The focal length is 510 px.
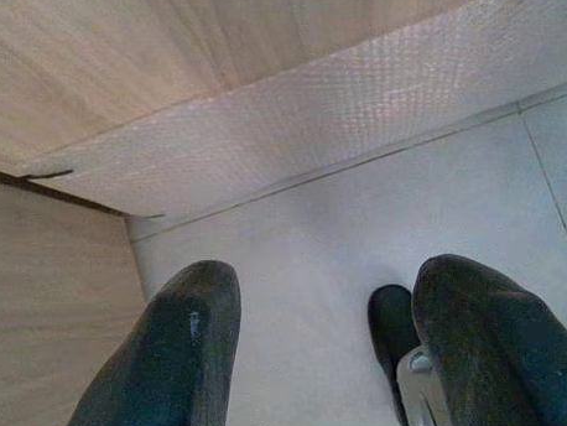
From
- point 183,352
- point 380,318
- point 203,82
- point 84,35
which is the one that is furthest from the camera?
point 380,318

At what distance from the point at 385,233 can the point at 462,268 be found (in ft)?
1.917

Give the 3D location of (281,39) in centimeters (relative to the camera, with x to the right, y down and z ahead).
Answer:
(-0.1, -12.8, 37.2)

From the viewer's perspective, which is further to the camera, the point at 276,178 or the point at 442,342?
the point at 276,178

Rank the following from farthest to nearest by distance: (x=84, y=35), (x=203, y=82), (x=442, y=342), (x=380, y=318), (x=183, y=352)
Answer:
(x=380, y=318)
(x=203, y=82)
(x=84, y=35)
(x=442, y=342)
(x=183, y=352)

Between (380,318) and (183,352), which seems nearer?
(183,352)

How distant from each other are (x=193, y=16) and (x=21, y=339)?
30.7cm

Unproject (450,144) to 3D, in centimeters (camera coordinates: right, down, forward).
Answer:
(22.7, -9.2, 66.9)

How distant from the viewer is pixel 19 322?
42.4cm

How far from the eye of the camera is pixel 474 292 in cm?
7.7

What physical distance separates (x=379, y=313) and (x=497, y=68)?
317mm

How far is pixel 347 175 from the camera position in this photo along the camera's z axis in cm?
68.3

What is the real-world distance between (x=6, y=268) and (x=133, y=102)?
0.621ft

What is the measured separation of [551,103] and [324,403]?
50.6 cm

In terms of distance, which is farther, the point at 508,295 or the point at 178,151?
the point at 178,151

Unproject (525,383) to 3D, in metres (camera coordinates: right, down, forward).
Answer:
(0.030, 0.021, 0.059)

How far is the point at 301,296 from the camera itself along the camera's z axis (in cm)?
66.7

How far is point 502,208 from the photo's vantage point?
25.49 inches

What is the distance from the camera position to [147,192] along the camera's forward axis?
1.915 feet

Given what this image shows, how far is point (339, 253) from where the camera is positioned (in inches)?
26.29

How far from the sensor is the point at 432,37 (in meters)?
0.430

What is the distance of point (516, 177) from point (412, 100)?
0.701 ft

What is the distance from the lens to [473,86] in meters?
0.559
